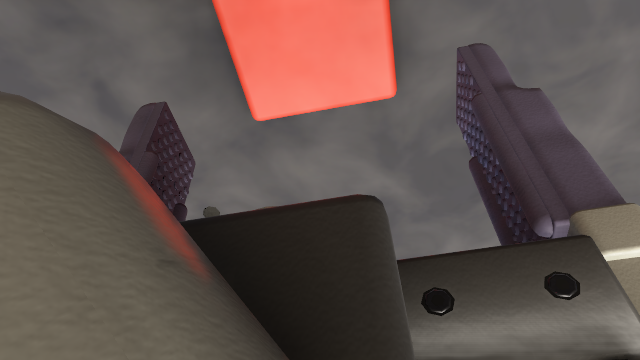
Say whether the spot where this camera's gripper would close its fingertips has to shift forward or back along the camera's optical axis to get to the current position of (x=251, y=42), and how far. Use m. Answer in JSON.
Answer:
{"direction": "forward", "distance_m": 0.035}

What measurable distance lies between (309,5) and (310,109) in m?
0.049

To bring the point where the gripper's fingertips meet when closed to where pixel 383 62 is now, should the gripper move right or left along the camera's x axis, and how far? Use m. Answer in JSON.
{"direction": "right", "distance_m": 0.030}

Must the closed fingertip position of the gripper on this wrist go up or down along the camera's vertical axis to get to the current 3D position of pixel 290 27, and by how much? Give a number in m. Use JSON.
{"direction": "up", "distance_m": 0.039}

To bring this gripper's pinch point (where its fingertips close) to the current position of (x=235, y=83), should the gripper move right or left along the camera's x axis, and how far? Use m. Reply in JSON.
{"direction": "left", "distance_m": 0.038}

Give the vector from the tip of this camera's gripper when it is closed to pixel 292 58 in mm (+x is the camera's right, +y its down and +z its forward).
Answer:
(-10, -28, 40)

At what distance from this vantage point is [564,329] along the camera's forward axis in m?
0.061

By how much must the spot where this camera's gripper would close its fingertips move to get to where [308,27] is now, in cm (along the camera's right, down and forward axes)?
(-0.3, -3.9, 3.1)

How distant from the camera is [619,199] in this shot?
87 millimetres

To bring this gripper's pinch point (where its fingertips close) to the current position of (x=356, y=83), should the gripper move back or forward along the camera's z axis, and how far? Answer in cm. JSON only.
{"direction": "forward", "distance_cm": 5.0}

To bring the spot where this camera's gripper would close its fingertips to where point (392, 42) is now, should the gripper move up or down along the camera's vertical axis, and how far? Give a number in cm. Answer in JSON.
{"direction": "up", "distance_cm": 3.5}

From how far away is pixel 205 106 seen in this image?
0.725ft

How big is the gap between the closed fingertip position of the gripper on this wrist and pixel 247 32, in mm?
56

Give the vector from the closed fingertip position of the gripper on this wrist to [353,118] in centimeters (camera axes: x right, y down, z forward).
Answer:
(1.9, -0.7, 7.2)

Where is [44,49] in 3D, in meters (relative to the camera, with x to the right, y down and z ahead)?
(-0.120, -0.057, 0.199)

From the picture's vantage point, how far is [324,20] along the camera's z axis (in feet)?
0.610

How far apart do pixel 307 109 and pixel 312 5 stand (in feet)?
0.161

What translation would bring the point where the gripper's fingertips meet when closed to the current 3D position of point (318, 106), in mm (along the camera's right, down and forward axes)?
(1, -10, 57)

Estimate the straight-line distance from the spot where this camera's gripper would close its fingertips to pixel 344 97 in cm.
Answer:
5.8

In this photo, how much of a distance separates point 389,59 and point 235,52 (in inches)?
2.61
